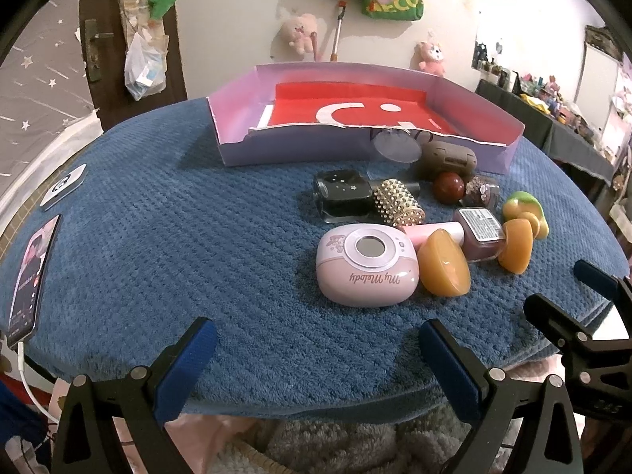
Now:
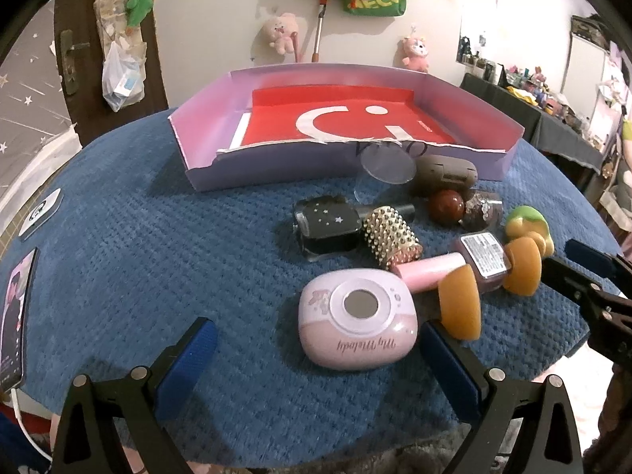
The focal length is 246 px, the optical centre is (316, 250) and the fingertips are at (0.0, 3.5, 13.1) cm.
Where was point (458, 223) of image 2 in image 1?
[459, 202]
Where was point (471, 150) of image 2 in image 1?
[473, 142]
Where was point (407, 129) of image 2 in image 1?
[417, 125]
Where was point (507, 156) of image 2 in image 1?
[508, 151]
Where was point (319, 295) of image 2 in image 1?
[336, 238]
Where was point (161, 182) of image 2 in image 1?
[191, 158]
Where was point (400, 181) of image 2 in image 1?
[407, 161]
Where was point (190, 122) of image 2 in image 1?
[221, 107]
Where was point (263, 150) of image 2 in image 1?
[289, 130]
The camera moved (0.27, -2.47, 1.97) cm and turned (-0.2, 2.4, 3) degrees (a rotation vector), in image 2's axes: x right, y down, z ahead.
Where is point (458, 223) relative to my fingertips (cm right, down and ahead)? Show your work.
In image 1: (459, 202)
Lens distortion: too large to triangulate
Estimated depth ≈ 15.8 cm
Right of the camera ≈ 10.5 cm
Down from the camera ≈ -2.0 cm
From the fingertips = (right, down, depth) - fingertips = (10.5, -2.0, 15.8) - (0.0, 3.5, 13.1) = (10.5, -5.5, 2.7) cm
Is that point where the fingertips would close? no
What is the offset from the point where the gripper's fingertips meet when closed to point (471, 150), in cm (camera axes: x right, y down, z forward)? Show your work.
In image 1: (473, 142)
Lens distortion: too large to triangulate
Estimated depth ≈ 16.6 cm
Right of the camera ≈ 13.2 cm
Down from the camera ≈ -8.5 cm
From the fingertips = (right, down, depth) - fingertips = (13.2, -8.5, 16.6) - (0.0, 3.5, 13.1) = (13.2, -12.0, 3.5) cm
Is that point where the fingertips would close? no
